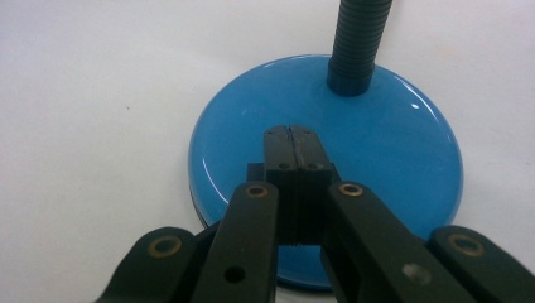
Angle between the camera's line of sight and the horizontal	55 degrees
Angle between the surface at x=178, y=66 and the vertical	90 degrees
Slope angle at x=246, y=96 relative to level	1 degree
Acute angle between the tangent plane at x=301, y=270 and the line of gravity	56 degrees
